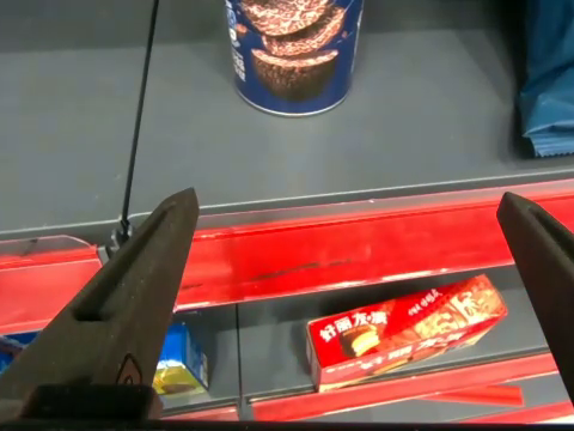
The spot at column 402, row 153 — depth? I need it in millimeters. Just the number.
199
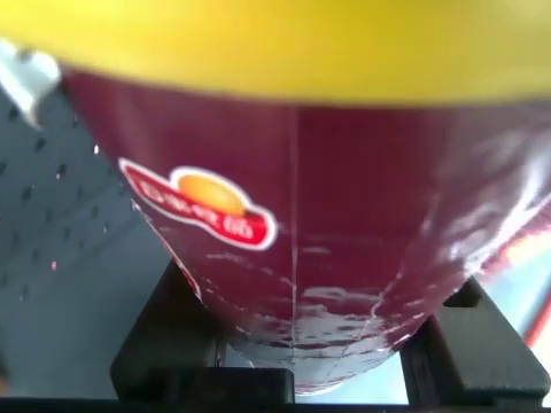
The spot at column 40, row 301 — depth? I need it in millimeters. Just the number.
289
